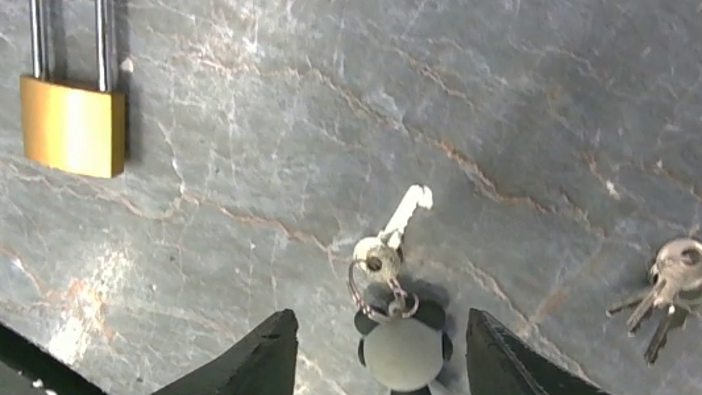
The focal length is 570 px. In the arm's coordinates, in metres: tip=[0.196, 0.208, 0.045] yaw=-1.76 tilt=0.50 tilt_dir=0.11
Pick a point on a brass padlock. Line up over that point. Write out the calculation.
Brass padlock: pixel (73, 115)
Spot straight below the gripper: (401, 262)
Gap right in the image ≈ -0.097 m
Gap up in the image ≈ 0.047 m
Image right, in the arm's axes = (cos(yaw), sin(yaw)) = (cos(-1.76), sin(-1.76)) = (-0.188, -0.982)
Image up, in the arm's axes = (-sin(yaw), cos(yaw)) = (0.982, -0.188)
Move = gap right × image right + gap up × image up = -0.097 × (-0.188, -0.982) + 0.047 × (0.982, -0.188) = (0.064, 0.086) m
Target = tip + move = (0.196, 0.208) + (0.064, 0.086) = (0.260, 0.294) m
Distance to move = √(0.064² + 0.086²) = 0.107 m
Lined up before moving (within 0.02 m)? 0.107 ≥ 0.02, so no
